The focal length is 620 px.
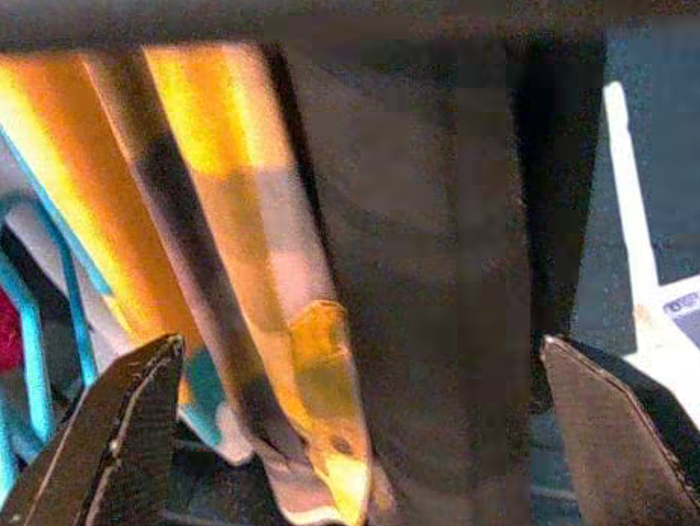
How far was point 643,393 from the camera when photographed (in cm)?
8.7

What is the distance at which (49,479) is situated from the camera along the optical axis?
72 mm

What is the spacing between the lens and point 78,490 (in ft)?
0.23

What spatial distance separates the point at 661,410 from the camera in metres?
0.09

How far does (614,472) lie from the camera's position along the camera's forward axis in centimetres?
8.9

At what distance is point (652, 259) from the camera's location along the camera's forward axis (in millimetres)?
882

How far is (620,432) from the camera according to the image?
0.289ft

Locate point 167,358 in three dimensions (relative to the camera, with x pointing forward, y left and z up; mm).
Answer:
(98, 30, -16)

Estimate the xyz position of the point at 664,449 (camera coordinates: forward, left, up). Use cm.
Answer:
(8.0, -4.0, -2.4)

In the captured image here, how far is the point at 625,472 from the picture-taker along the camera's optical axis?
0.286ft

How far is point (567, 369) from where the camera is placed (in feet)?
0.34
